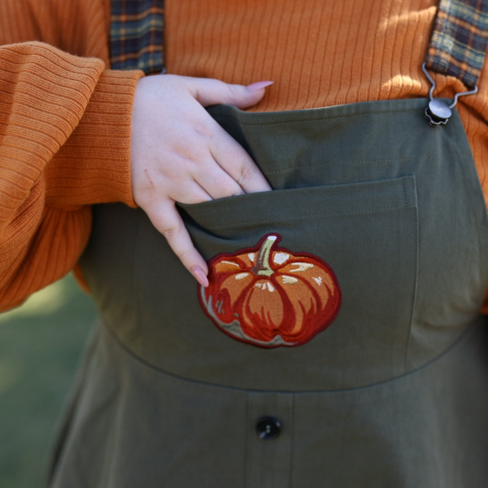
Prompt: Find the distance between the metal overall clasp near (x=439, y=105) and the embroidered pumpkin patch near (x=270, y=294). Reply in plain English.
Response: ~0.173m

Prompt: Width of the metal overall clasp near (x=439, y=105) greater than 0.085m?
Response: no

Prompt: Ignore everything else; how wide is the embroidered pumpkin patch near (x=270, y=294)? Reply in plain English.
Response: About 0.097m across.

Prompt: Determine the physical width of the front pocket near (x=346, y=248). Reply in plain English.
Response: Roughly 0.172m.

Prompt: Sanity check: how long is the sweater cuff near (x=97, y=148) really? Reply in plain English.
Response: My estimate is 0.098m.

